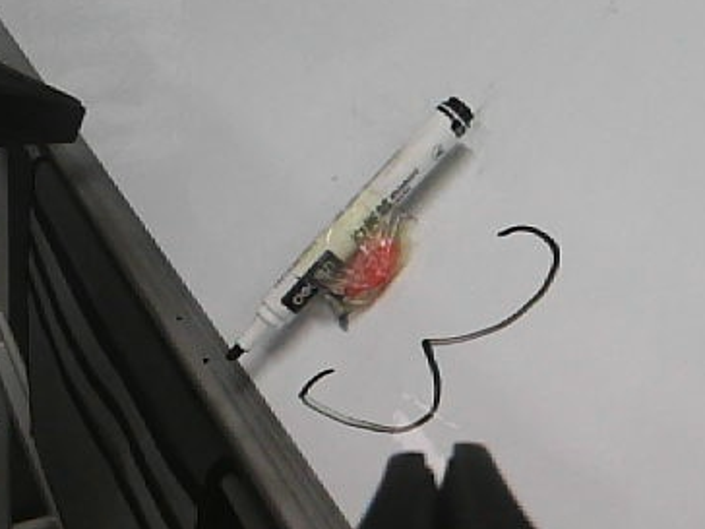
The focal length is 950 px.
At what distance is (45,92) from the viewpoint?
17.87 inches

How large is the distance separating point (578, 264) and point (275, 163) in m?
0.180

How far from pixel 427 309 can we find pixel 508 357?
44mm

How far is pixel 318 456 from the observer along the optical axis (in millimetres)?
351

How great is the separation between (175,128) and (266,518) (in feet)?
0.809

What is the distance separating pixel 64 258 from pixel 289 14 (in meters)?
0.205

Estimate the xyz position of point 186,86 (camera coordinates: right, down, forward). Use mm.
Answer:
(-92, -100, 544)

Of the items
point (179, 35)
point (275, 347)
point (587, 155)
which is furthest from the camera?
point (179, 35)

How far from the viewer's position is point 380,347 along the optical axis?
0.362 metres

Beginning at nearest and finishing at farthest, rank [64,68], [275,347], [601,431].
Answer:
[601,431] < [275,347] < [64,68]

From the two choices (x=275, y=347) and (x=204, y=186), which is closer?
(x=275, y=347)

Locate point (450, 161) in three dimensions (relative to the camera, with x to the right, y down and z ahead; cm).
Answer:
(4.1, -4.3, 39.3)

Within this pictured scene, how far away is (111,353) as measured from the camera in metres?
0.533

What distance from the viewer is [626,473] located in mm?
282

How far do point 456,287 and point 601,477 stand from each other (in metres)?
0.098

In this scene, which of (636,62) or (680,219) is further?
(636,62)

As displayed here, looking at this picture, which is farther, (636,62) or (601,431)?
(636,62)

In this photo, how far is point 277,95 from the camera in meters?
0.489

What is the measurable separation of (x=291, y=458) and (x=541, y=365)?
10.2 cm

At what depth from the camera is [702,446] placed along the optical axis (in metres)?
0.273

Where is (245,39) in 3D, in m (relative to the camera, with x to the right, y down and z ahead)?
(-0.059, -0.124, 0.535)

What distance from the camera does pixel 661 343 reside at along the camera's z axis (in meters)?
0.297

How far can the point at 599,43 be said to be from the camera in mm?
382
